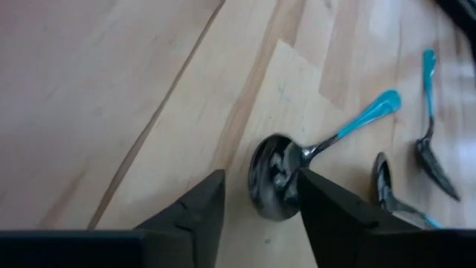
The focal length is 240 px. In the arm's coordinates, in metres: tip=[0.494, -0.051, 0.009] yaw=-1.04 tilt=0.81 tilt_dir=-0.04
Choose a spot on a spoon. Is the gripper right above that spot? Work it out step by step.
Spoon: pixel (279, 179)
Spot straight below the gripper: (262, 178)
Offset right in the image: about 0.008 m
Offset up in the image: about 0.000 m
Image right, in the arm's axes = (cos(yaw), sin(yaw)) = (cos(-1.04), sin(-1.04)) = (0.506, -0.862)
Image up, in the arm's axes = (-sin(yaw), cos(yaw)) = (0.862, 0.506)
Move = offset right * image right + offset up * image up = 0.008 * (0.506, -0.862) + 0.000 * (0.862, 0.506) = (0.004, -0.007) m
New position = tip + move = (0.494, -0.051) + (0.004, -0.007) = (0.498, -0.058) m
Distance to move = sqrt(0.004^2 + (-0.007)^2) = 0.008 m
Lined up (within 0.02 m)? 0.008 < 0.02, so yes
